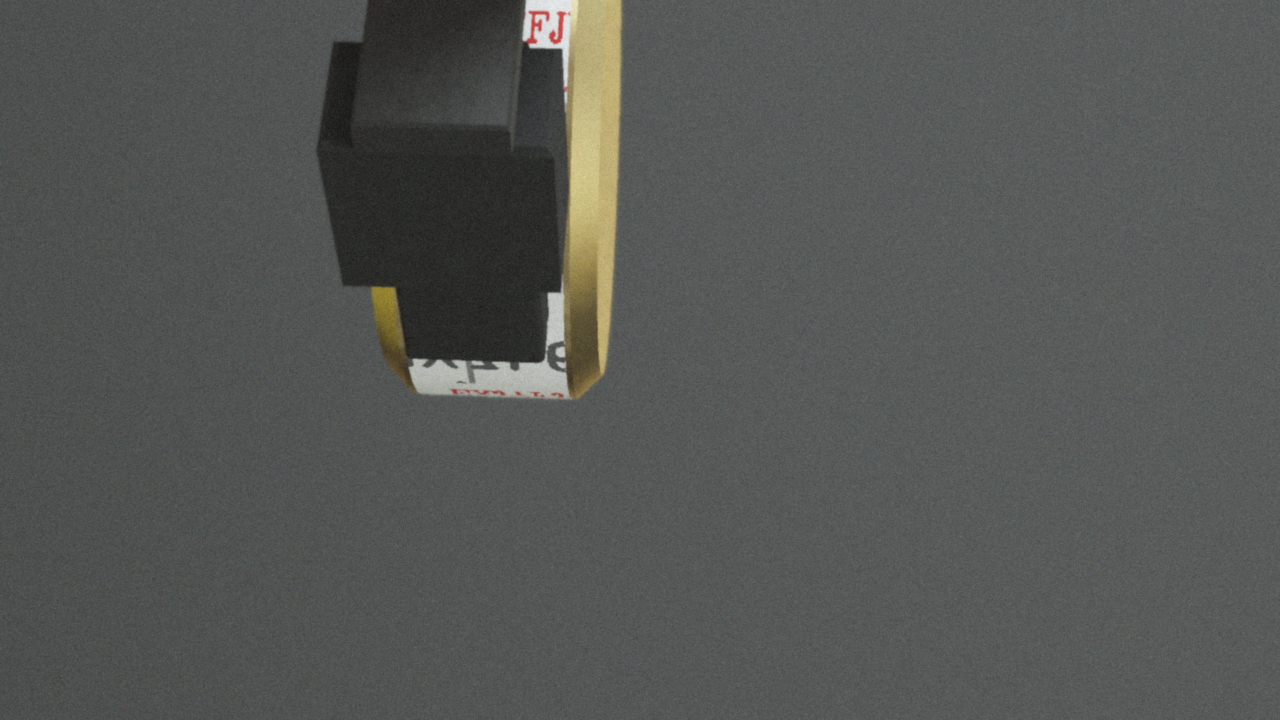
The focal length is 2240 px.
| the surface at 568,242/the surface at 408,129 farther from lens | the surface at 568,242 |
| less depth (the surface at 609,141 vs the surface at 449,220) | the surface at 449,220 |
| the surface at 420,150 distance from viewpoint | 0.27 m |
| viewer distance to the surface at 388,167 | 0.28 m |
